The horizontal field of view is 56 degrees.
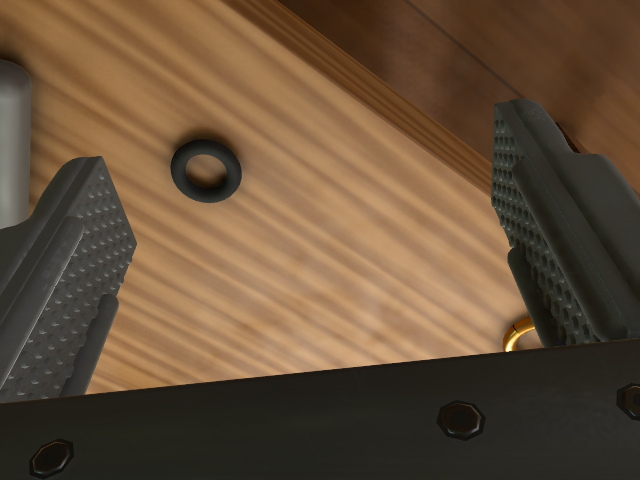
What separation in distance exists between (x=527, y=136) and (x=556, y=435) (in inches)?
3.21

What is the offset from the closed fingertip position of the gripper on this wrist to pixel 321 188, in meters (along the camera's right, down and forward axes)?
(0.005, -0.013, 0.179)

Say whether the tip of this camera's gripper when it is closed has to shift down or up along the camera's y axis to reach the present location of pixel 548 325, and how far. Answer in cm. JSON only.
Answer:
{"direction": "down", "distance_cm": 3.2}

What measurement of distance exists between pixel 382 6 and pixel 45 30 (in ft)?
2.62

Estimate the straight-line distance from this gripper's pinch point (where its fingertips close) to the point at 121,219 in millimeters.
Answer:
47

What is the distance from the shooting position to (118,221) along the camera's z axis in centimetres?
15.3

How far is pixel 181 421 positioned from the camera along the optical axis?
2.58 inches

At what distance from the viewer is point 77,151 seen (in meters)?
0.32

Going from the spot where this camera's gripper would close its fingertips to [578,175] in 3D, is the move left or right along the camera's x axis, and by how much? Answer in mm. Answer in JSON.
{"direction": "right", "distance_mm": 52}

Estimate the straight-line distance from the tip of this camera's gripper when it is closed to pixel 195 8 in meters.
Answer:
0.16

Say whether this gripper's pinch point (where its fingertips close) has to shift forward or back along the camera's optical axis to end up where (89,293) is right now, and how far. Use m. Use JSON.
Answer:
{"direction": "back", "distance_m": 0.022}

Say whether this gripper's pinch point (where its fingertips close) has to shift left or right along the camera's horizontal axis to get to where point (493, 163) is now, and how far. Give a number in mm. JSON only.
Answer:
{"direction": "right", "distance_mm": 47}

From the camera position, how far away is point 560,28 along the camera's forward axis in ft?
3.31

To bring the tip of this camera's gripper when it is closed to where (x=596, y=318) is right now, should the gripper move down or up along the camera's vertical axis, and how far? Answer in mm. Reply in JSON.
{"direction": "down", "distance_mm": 27}

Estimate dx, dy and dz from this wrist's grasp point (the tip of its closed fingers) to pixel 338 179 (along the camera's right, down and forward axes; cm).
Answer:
(1.5, -1.7, 17.5)

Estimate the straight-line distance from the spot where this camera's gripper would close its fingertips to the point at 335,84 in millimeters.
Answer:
156

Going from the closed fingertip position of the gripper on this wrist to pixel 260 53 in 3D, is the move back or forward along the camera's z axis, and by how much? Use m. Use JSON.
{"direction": "forward", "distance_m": 0.134}

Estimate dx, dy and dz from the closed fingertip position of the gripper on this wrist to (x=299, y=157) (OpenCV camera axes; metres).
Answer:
(-0.006, -0.028, 0.167)

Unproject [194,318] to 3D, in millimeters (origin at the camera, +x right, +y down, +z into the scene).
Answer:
(-81, 51, 389)
